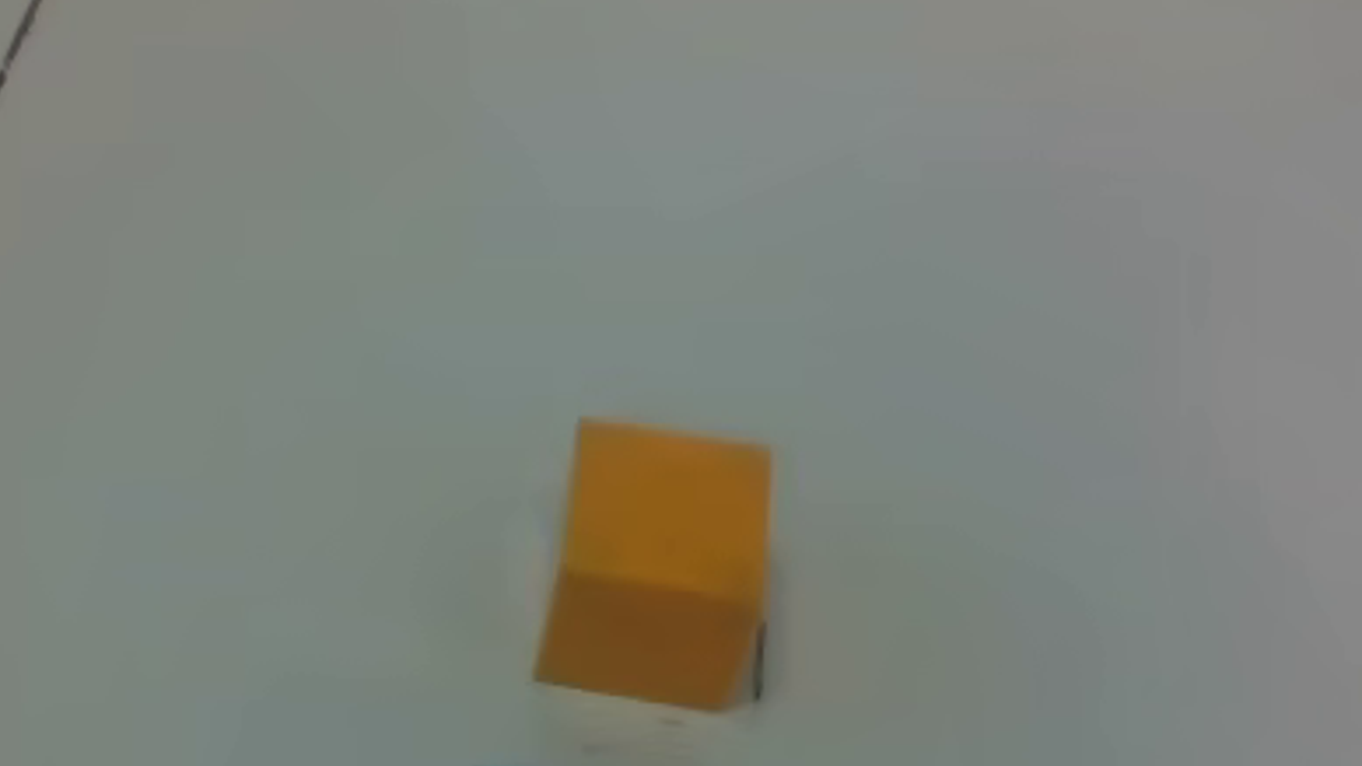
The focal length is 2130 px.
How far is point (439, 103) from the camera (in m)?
0.538
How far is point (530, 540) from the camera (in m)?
0.457
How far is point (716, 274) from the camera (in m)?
0.514
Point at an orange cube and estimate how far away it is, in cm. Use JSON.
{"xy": [659, 585], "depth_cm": 40.7}
